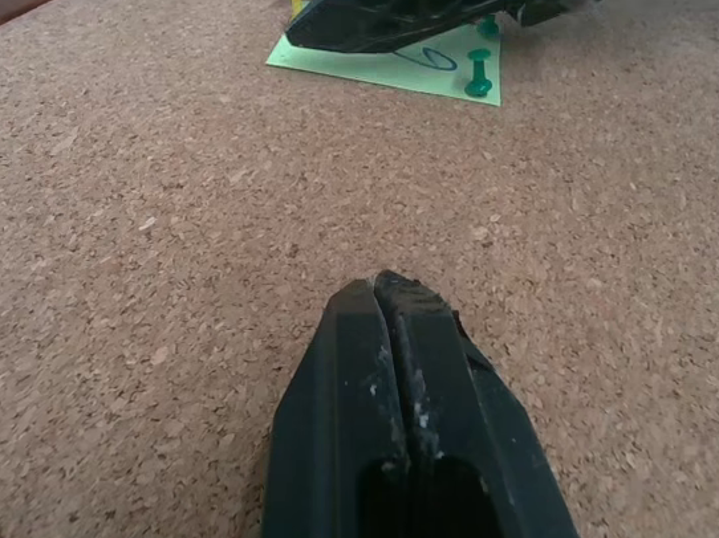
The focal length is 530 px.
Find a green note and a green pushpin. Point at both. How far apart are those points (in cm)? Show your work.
Green note: at (435, 65), depth ≈ 17.5 cm
Green pushpin: at (480, 85), depth ≈ 16.5 cm
Difference in the image plane ≈ 1.6 cm
Depth difference = 17.5 - 16.5 = 1.0 cm
Total distance = sqrt(difference in the image plane^2 + depth difference^2) = sqrt(1.6^2 + 1.0^2) = 1.9 cm
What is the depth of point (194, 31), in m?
0.19
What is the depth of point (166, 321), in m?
0.11
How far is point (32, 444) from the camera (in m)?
0.09
